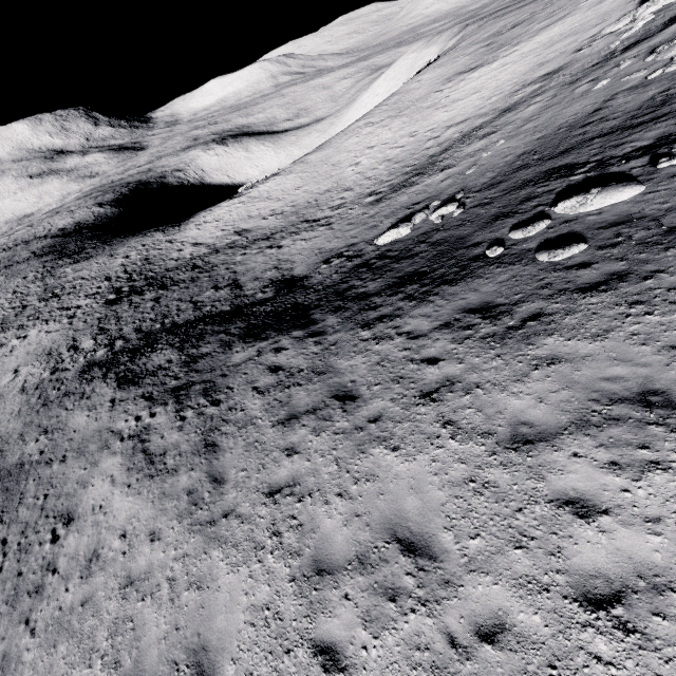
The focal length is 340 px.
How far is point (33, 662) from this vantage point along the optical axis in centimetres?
765

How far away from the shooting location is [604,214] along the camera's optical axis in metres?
9.23

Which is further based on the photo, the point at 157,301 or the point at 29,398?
the point at 157,301

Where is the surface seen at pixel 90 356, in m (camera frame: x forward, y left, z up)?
(23.62, 17.31, -1.29)

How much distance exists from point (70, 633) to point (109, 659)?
6.10ft

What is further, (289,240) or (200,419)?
(289,240)

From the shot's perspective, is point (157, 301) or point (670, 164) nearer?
point (670, 164)

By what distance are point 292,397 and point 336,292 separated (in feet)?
21.4

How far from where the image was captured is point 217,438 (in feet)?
35.0

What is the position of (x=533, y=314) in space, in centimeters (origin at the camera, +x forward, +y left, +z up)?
(760, -440, 53)

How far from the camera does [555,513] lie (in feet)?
15.5

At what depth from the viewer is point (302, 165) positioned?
44.4m

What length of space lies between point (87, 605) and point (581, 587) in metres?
10.4

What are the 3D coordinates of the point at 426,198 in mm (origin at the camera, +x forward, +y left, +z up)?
(20000, -5219, 8281)

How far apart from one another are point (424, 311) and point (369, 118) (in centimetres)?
4374

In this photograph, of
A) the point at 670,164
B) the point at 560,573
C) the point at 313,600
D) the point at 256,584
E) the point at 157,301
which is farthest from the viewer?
the point at 157,301

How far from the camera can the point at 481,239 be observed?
1195 cm

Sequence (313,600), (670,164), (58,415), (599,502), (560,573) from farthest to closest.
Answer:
(58,415)
(670,164)
(313,600)
(599,502)
(560,573)

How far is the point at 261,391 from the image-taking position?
11.5 m

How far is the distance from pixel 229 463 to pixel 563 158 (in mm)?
16682

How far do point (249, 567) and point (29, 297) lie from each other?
170 ft

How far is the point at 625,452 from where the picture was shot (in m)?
4.80

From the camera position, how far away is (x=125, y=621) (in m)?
7.23
